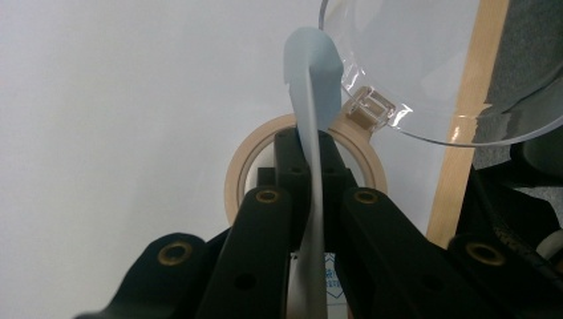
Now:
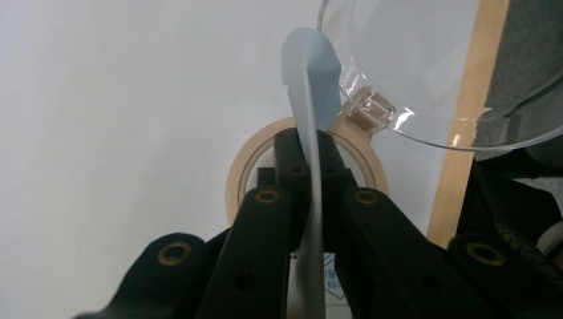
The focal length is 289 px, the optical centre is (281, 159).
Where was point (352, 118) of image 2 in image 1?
[352, 117]
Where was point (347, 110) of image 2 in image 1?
[347, 108]
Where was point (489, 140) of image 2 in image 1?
[488, 135]
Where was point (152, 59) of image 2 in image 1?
[155, 59]
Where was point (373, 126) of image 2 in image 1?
[373, 124]
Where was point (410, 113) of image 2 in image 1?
[409, 110]
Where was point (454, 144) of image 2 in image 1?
[454, 140]
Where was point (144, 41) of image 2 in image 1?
[147, 42]
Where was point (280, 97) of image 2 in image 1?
[281, 99]
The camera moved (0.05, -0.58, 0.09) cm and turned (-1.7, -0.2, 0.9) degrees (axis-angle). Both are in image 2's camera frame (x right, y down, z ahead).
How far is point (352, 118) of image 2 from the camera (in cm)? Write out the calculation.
Same point in image 1: (352, 117)
Lens distortion: small
Without the rotation = (352, 117) rotated by (1.7, 0.2, -0.9) degrees = (353, 107)
Shift in y = 107 - 118 = -11 px
Pixels from centre = 107 - 159 = -52 px
Depth = (focal length * move down - pixels from centre * move ahead) / shift = (289 * (-0.58) - (-52) * 0.09) / (-11) = (-167.62 - (-4.68)) / (-11) = -162.94 / (-11) = 14.8 cm
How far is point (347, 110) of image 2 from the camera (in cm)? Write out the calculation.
Same point in image 1: (347, 108)
Lens distortion: small
Without the rotation = (347, 108) rotated by (1.7, 0.2, -0.9) degrees = (348, 98)
Shift in y = 98 - 110 = -12 px
Pixels from centre = 98 - 159 = -61 px
Depth = (focal length * move down - pixels from centre * move ahead) / shift = (289 * (-0.58) - (-61) * 0.09) / (-12) = (-167.62 - (-5.49)) / (-12) = -162.13 / (-12) = 13.5 cm
